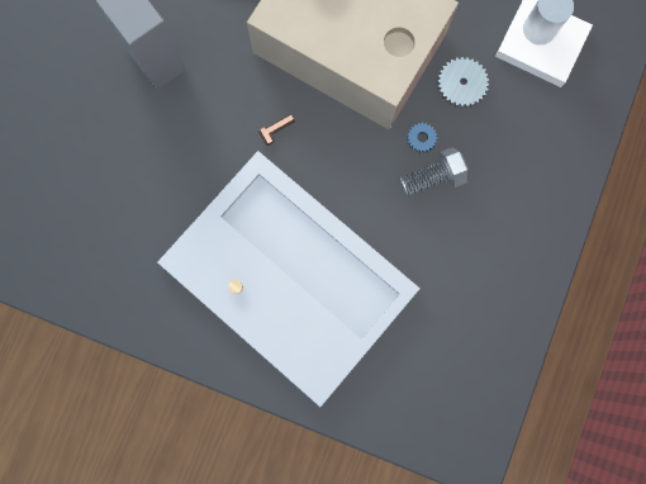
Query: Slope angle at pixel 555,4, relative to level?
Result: 0 deg
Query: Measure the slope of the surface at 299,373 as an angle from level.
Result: 0 deg
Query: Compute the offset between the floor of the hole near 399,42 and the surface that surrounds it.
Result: 1 centimetre
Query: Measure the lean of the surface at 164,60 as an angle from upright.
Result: 0 deg
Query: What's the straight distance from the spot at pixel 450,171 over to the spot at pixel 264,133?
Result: 18 centimetres
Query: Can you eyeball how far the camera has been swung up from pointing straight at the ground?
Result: 8 deg
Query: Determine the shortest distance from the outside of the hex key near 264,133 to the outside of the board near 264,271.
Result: 1 centimetre
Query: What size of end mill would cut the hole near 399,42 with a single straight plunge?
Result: 3 centimetres
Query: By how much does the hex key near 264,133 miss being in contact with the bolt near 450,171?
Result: 11 centimetres
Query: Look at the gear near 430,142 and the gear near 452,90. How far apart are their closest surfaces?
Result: 3 centimetres
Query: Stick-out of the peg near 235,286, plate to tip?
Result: 1 centimetre
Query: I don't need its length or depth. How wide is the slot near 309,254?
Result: 5 centimetres
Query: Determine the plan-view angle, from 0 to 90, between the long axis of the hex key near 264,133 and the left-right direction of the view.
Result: 30 deg
